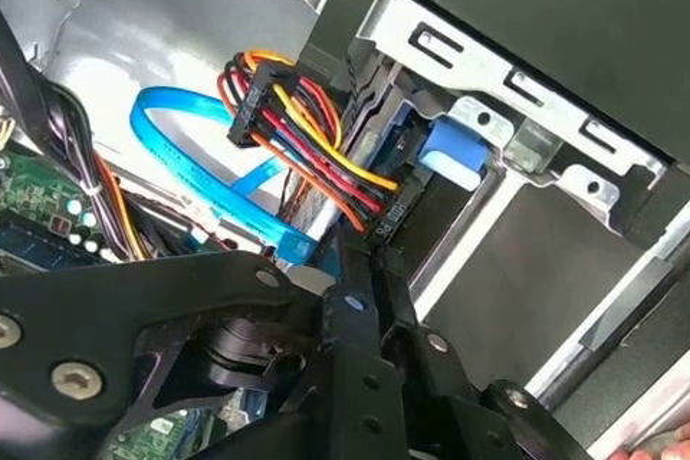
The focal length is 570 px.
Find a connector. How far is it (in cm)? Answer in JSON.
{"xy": [272, 74], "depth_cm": 15.0}
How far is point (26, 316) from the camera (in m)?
0.073
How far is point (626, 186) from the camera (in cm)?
14.8
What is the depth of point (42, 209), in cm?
30.7
